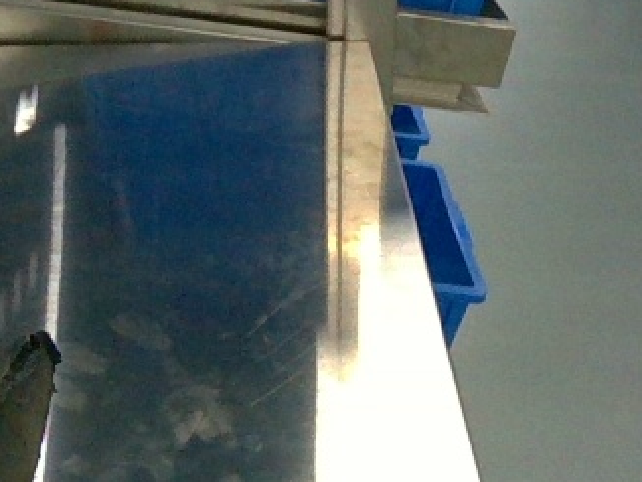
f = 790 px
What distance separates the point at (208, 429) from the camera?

353 mm

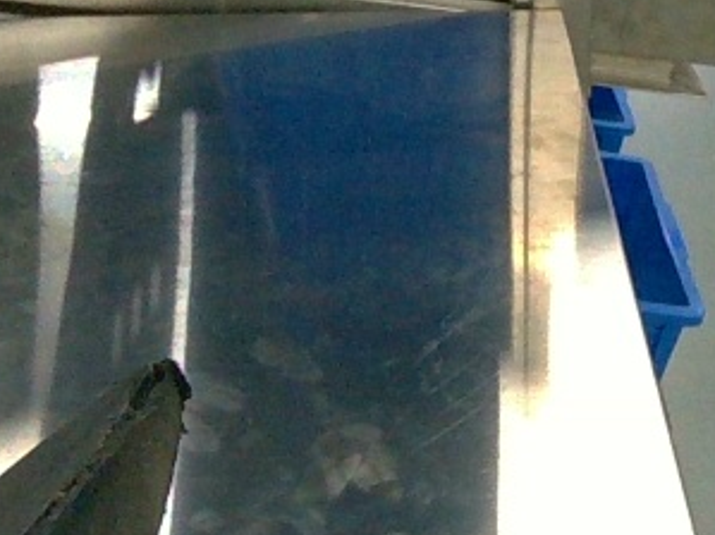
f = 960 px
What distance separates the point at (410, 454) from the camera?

366 mm

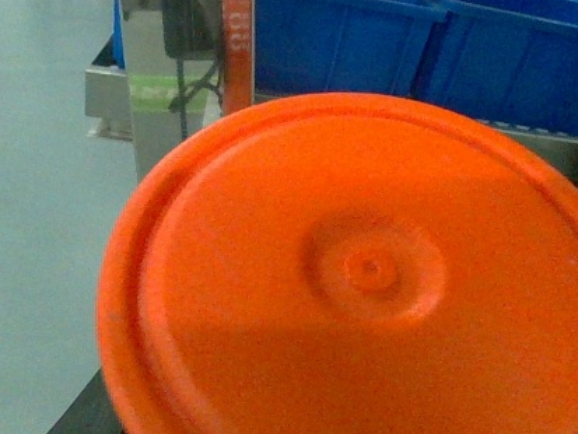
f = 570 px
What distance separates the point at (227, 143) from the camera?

69 mm

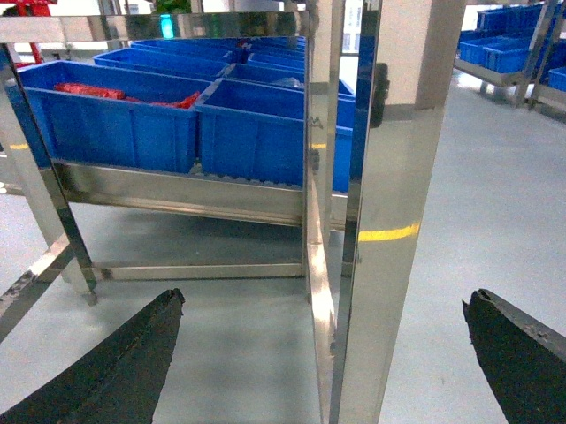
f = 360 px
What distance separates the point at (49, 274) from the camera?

730 mm

